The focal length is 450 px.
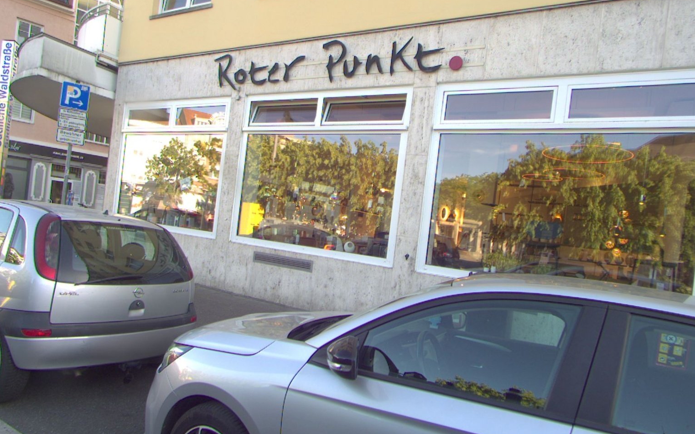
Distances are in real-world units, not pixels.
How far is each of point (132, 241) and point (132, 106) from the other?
7.27 m

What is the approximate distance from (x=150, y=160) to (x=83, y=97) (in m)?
3.28

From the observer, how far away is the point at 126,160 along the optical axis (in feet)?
33.3

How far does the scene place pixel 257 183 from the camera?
8.65 meters

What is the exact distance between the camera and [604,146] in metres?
6.27

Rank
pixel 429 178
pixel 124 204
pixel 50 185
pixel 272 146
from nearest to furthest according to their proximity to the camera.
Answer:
pixel 429 178 < pixel 124 204 < pixel 272 146 < pixel 50 185

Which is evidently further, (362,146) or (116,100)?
(362,146)

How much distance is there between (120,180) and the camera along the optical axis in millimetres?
9952

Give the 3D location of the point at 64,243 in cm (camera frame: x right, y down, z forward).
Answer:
(-213, 19, 333)

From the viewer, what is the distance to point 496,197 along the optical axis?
11.5 m

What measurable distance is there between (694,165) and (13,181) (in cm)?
2805

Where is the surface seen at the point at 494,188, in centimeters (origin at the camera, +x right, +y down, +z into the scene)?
(363, -69, 1131)

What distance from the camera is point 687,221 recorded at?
704cm

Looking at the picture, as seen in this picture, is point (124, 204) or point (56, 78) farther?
point (124, 204)

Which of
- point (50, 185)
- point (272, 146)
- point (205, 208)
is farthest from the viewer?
point (50, 185)

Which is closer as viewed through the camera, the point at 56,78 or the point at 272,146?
the point at 56,78

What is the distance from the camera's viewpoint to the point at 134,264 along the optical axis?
3612 mm

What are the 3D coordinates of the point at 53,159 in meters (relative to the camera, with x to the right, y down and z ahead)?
(-15.96, -2.97, 24.14)

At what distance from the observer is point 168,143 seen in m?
11.2

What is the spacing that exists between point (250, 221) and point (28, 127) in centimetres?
2154

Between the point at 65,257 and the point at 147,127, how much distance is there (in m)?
8.18

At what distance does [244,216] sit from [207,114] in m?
4.94

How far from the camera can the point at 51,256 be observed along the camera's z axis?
3.24 metres
